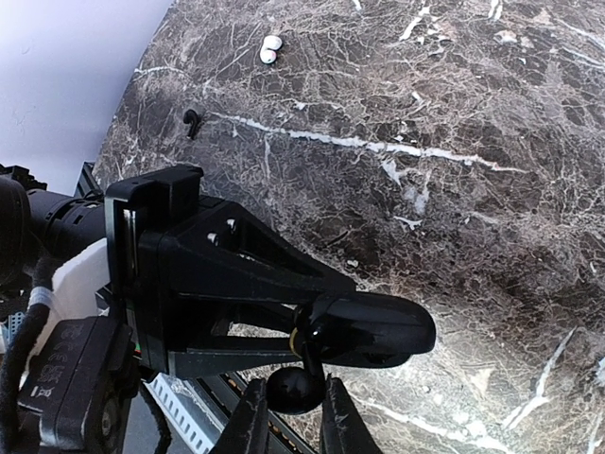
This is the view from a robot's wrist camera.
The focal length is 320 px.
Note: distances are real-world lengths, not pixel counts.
<question>Pixel 330,338 from pixel 258,247, distance?</question>
<answer>6.4 centimetres</answer>
<question>Need depth of pixel 258,247 from the camera.</question>
<answer>15.6 centimetres</answer>
<question>Pixel 511,305 is how far from the camera?</question>
<answer>15.4 centimetres</answer>
<question>What's the camera's distance to pixel 473,35?</question>
<answer>17.6 centimetres</answer>
<question>Would you say pixel 289,427 is behind pixel 412,340, depth-wise, from the camera's view? True or false?</question>
<answer>true</answer>
<question>Which of pixel 463,351 and pixel 330,338 is at the greater distance from the camera?</question>
<answer>pixel 463,351</answer>
<question>Measure the straight-line distance from pixel 473,35 to pixel 289,427.</question>
<answer>32.3 centimetres</answer>
